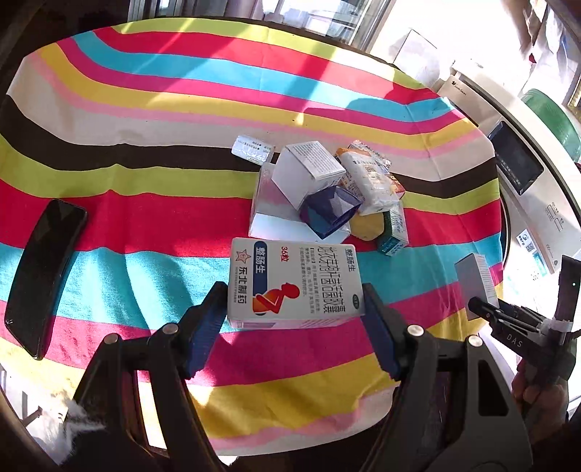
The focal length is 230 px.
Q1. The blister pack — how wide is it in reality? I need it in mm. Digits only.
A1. 27

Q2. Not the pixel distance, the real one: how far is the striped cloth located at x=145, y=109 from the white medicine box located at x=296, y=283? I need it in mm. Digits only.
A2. 336

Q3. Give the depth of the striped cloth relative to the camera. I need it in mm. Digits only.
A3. 249

